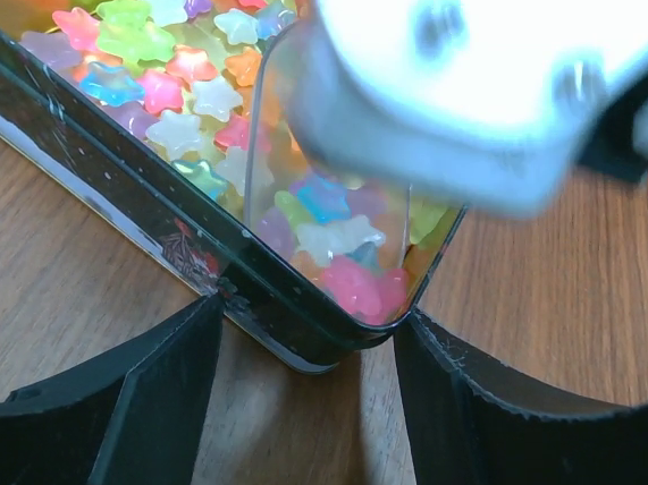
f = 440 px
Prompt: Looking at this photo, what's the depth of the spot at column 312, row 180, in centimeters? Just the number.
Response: 16.9

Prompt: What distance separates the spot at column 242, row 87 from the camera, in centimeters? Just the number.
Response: 18.5

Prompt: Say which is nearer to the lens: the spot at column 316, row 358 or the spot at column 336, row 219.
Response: spot at column 316, row 358

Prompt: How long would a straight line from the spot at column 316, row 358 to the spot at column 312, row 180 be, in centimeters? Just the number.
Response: 6.8

